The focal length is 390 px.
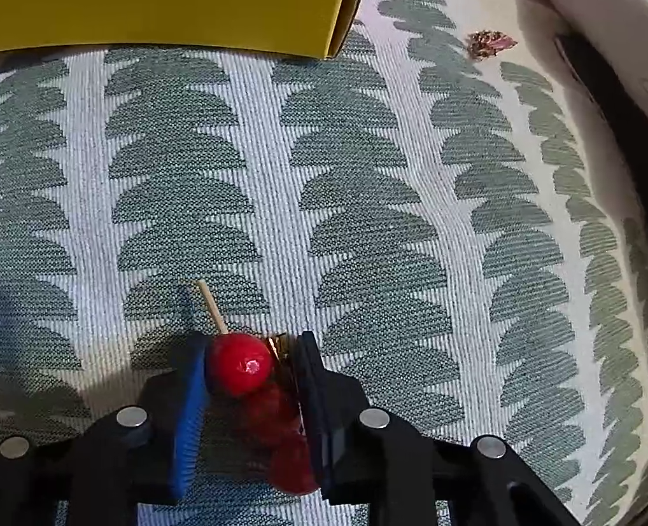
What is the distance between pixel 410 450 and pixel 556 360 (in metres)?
0.108

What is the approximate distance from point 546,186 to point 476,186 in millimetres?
46

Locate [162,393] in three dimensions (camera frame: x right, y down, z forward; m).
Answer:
(-0.037, 0.031, 0.084)

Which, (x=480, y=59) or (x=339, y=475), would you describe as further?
(x=480, y=59)

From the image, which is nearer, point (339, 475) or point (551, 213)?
point (339, 475)

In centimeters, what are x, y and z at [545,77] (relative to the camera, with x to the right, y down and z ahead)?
(14.3, -11.0, 19.8)

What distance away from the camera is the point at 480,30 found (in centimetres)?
18.6

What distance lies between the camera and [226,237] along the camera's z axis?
12.5cm

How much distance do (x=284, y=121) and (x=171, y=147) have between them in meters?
0.041

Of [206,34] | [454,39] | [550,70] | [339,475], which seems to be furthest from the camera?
[550,70]

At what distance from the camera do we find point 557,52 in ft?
0.729

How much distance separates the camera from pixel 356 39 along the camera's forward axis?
0.150m

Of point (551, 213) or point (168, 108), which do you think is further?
point (551, 213)

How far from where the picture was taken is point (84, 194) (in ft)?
0.381

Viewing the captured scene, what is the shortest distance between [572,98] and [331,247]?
0.679ft

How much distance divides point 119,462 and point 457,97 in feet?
0.588

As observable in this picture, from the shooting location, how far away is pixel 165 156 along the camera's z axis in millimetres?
123

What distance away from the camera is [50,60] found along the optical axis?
0.398 ft

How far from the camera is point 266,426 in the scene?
0.343ft

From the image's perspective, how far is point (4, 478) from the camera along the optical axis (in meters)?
0.048

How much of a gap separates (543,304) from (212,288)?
13.1cm

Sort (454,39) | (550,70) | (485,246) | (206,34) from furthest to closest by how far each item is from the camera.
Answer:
(550,70)
(454,39)
(485,246)
(206,34)

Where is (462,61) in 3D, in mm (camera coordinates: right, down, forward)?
(73, -97, 170)
